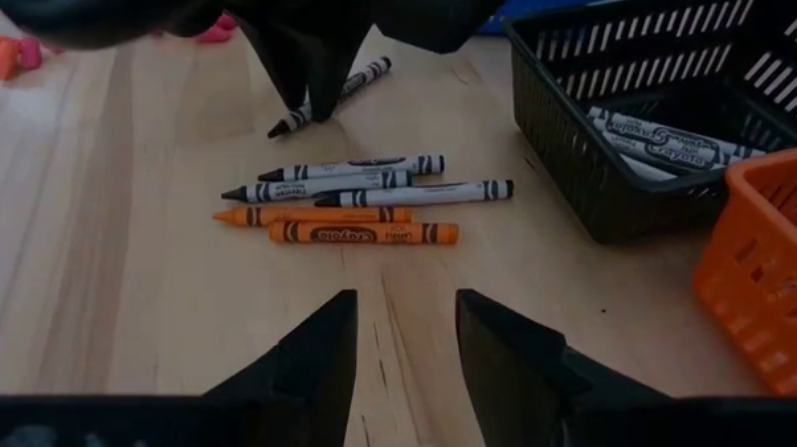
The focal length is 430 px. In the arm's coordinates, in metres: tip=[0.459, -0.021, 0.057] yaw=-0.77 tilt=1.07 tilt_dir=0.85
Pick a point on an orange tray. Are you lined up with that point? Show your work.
Orange tray: pixel (746, 278)
Spot straight below the gripper: (420, 393)
Error right in the picture ≈ 0.105 m
Error up in the picture ≈ 0.021 m
Picture right, in the arm's axes = (cos(yaw), sin(yaw)) = (cos(-0.77), sin(-0.77)) = (0.718, -0.696)
Picture up, in the arm's axes = (-sin(yaw), cos(yaw)) = (0.696, 0.718)
Move = error right × picture right + error up × picture up = 0.105 × (0.718, -0.696) + 0.021 × (0.696, 0.718) = (0.090, -0.058) m
Goal = tip + move = (0.459, -0.021) + (0.090, -0.058) = (0.549, -0.079) m
Distance to move = √(0.090² + (-0.058)²) = 0.107 m
Lined up (within 0.02 m)? 0.107 ≥ 0.02, so no
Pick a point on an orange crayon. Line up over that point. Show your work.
Orange crayon: pixel (289, 232)
Spot straight below the gripper: (420, 393)
Error right in the picture ≈ -0.053 m
Error up in the picture ≈ 0.069 m
Picture right, in the arm's axes = (cos(yaw), sin(yaw)) = (cos(-0.77), sin(-0.77)) = (0.718, -0.696)
Picture up, in the arm's axes = (-sin(yaw), cos(yaw)) = (0.696, 0.718)
Move = error right × picture right + error up × picture up = -0.053 × (0.718, -0.696) + 0.069 × (0.696, 0.718) = (0.010, 0.086) m
Goal = tip + move = (0.459, -0.021) + (0.010, 0.086) = (0.469, 0.065) m
Distance to move = √(0.010² + 0.086²) = 0.087 m
Lined up before moving (within 0.02 m)? 0.087 ≥ 0.02, so no
